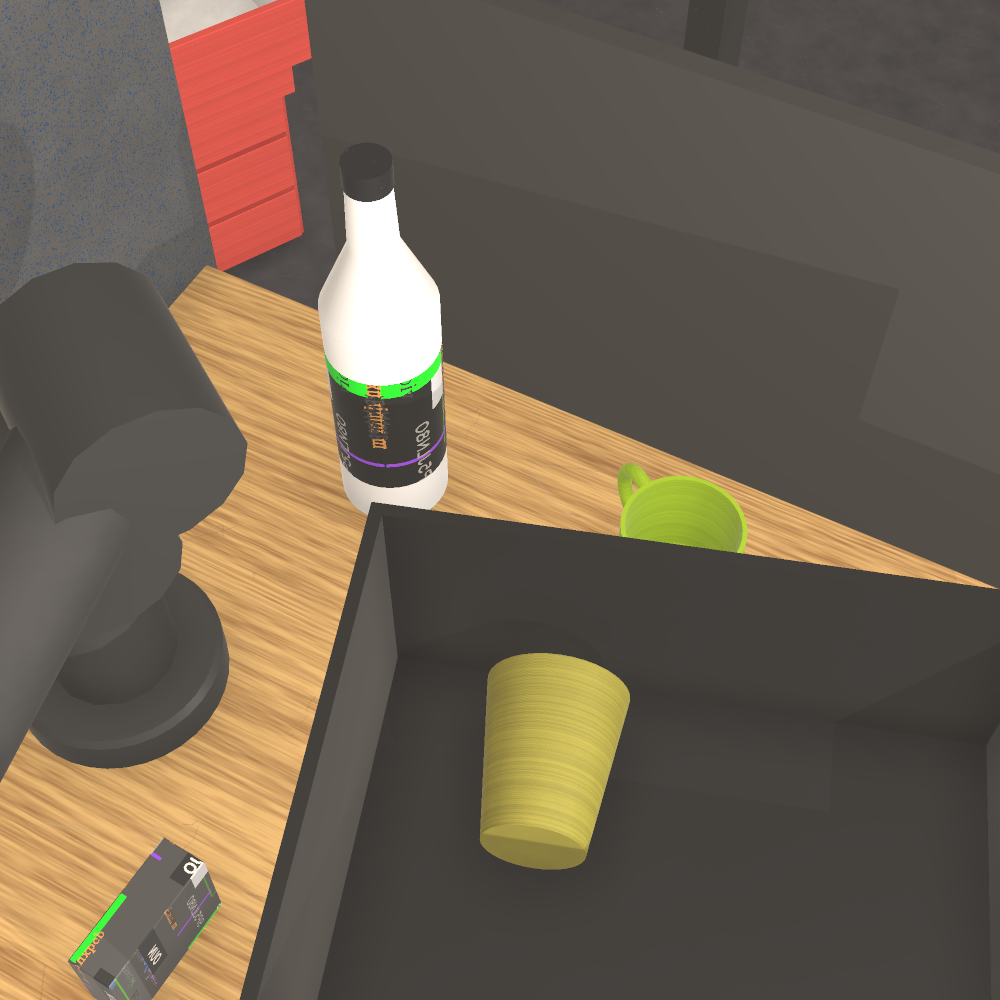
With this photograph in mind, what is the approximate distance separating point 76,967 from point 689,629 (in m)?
0.397

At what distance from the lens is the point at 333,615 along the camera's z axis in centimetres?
102.1

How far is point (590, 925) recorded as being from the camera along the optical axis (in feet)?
2.936

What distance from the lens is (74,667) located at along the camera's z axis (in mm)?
905

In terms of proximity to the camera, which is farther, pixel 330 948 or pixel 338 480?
pixel 338 480

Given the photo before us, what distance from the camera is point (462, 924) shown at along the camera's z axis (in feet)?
2.937

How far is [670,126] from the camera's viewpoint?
113.8 cm

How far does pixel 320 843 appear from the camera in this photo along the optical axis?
2.663ft

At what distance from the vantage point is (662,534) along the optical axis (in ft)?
3.418

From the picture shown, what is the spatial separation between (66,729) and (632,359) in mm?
641

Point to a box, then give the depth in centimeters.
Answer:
[147,927], 82.8 centimeters

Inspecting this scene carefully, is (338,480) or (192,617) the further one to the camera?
(338,480)

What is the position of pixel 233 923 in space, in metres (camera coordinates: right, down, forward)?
(-0.159, 0.253, 0.898)

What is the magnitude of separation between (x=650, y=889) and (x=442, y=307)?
0.697 meters

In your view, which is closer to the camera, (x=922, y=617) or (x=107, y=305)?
(x=107, y=305)

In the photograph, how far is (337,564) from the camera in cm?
104.5

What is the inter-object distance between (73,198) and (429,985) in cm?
56.2

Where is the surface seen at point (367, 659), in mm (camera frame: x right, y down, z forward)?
(-78, 93, 881)
